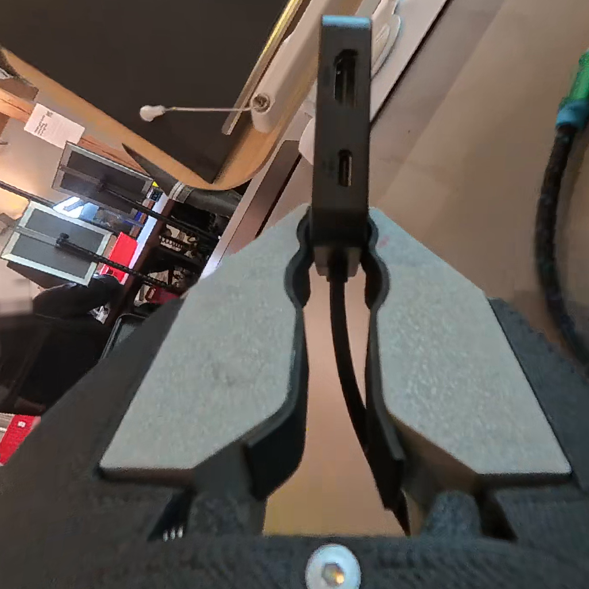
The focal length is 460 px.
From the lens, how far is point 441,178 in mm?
245

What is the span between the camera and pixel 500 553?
5.3 centimetres

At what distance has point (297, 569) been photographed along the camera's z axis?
0.177 feet

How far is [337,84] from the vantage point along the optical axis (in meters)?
0.106

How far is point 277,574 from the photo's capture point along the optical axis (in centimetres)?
5.4

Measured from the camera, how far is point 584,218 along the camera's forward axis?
156 mm

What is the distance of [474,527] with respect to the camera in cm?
5.8

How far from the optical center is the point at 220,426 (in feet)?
0.241

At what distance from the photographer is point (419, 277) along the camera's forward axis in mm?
99
